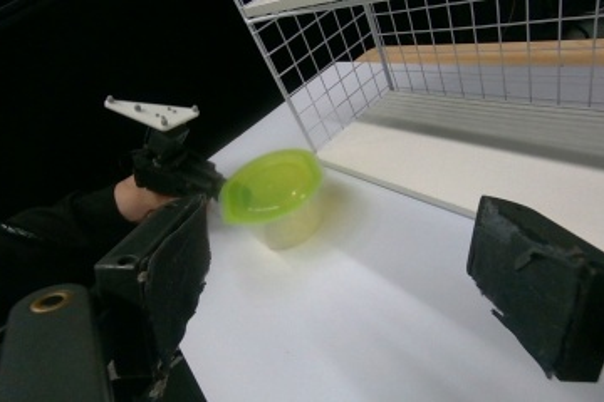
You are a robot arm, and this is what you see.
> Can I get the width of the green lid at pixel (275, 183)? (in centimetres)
Roughly 10.6cm.
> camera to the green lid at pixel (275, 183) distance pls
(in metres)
Roughly 0.383m.
